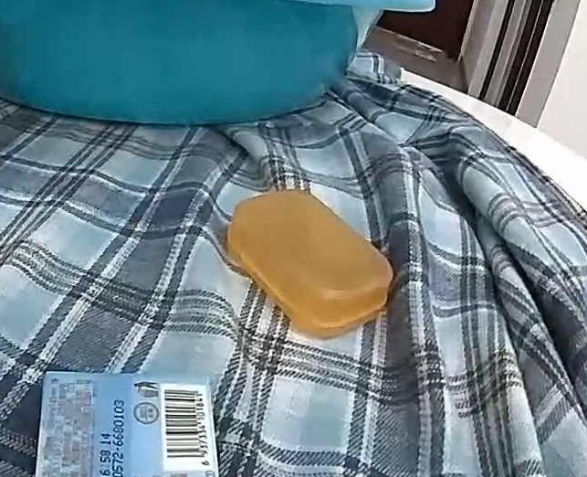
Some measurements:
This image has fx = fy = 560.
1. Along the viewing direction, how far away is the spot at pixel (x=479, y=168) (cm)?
around 26.1 centimetres
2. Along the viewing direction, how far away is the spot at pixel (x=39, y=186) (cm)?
around 22.0 centimetres
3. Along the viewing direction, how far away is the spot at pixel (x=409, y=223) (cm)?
around 21.5 centimetres
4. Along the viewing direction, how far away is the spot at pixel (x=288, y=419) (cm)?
around 15.6 centimetres
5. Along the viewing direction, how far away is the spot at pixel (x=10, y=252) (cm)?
around 18.2 centimetres
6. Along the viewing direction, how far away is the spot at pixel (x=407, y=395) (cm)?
around 17.1 centimetres
